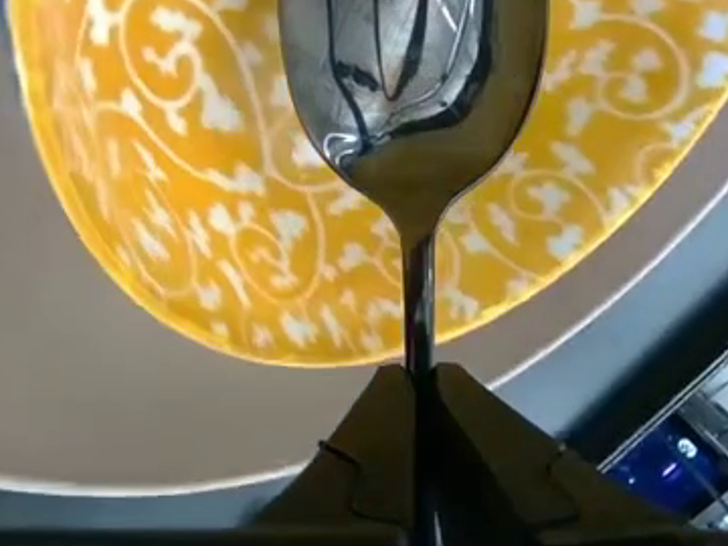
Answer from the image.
**Question:** how far away is the surface at (591, 346) from the camera in this shot
**Answer:** 0.359 m

**Question:** Measured from the camera, is the metal spoon located at (411, 35) farther than the surface at (640, 223)?
**Answer:** No

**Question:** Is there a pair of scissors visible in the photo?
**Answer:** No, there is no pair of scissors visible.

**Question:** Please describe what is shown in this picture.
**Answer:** A gripper holds a shiny metal spoon above a yellow dish with a white swirling pattern, which rests on a larger, plain, light brownish-grey round surface, with a glossy blue object partly visible at the lower right.

**Question:** Given the surface at (502, 456) and the surface at (625, 193), return the one farther from the camera.
**Answer:** The surface at (625, 193)

